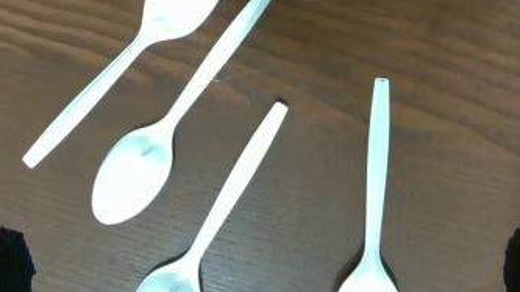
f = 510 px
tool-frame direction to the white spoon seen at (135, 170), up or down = down
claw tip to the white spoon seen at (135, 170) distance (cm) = 21.2
